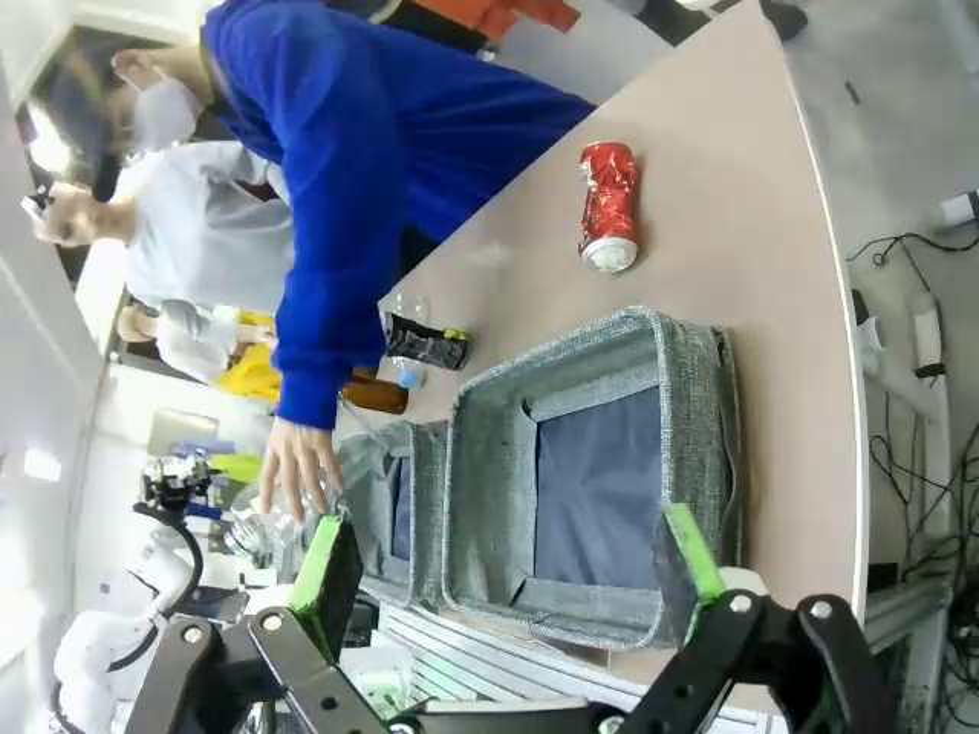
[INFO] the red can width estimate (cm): 4.6
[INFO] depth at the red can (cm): 49.5
